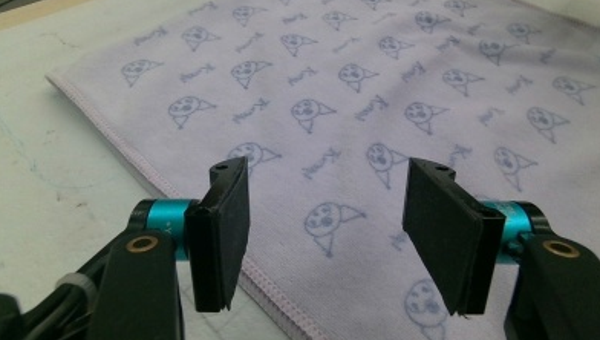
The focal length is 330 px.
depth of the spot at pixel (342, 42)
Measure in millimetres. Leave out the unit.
280
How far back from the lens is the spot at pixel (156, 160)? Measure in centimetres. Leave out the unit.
19.4
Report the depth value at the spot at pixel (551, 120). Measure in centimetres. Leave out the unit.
23.0
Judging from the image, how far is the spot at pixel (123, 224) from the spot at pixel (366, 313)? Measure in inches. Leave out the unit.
5.0
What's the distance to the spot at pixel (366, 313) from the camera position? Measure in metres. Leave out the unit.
0.146
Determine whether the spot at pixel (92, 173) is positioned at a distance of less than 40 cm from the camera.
Yes
